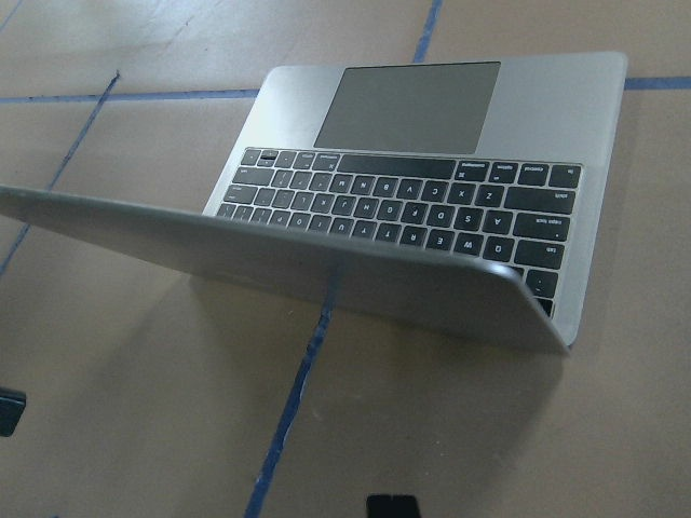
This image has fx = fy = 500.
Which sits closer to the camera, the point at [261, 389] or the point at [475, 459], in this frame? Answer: point at [475, 459]
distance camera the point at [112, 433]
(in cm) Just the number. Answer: 37.8
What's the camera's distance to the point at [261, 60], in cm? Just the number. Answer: 51.4
